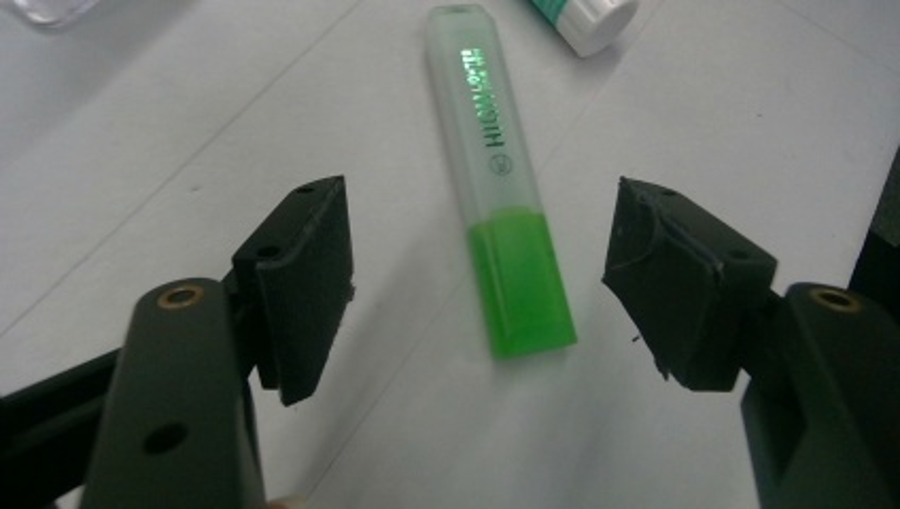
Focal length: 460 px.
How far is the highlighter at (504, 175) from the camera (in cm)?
13.9
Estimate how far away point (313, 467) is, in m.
0.122
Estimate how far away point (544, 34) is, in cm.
17.5
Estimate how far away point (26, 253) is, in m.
0.131
